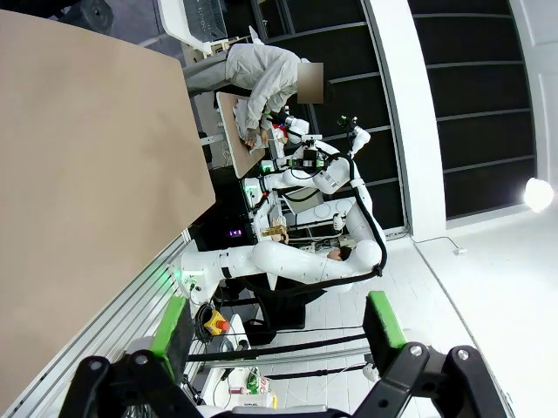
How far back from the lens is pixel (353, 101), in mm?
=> 4550 millimetres
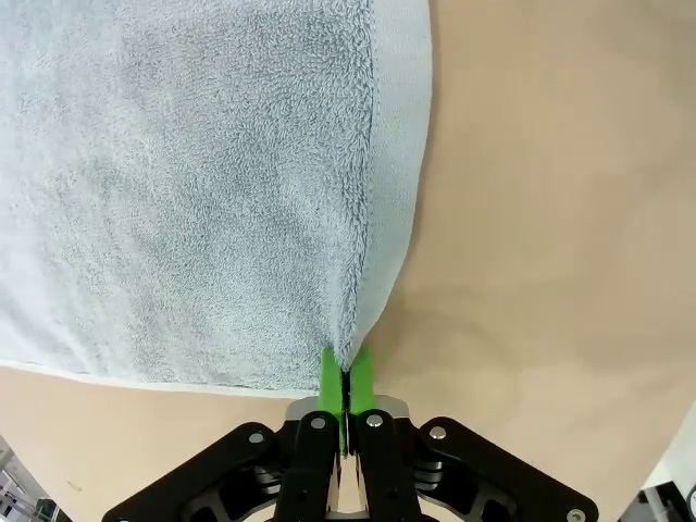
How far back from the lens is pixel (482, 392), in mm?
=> 164 millimetres
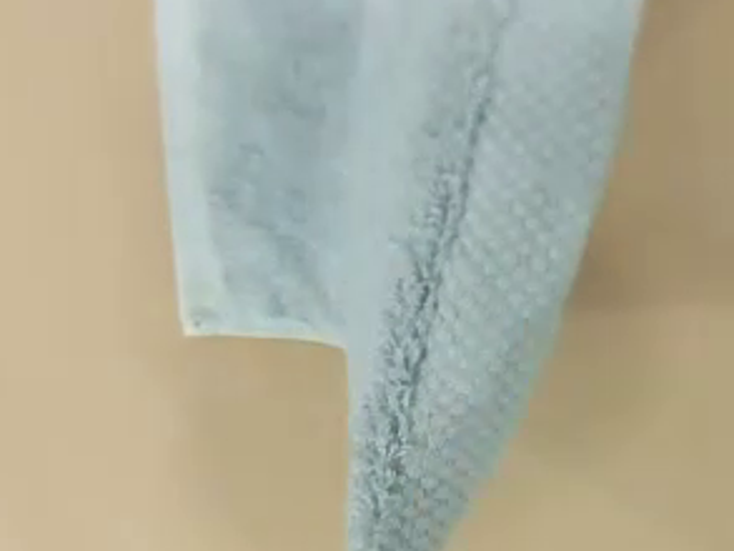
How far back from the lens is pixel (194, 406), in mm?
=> 414 millimetres
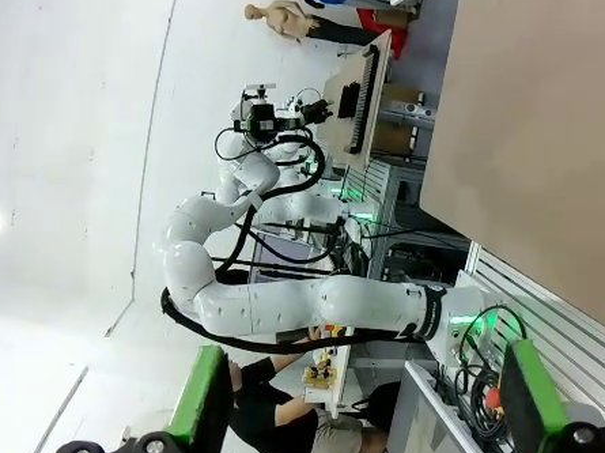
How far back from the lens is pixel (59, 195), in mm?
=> 5285 millimetres
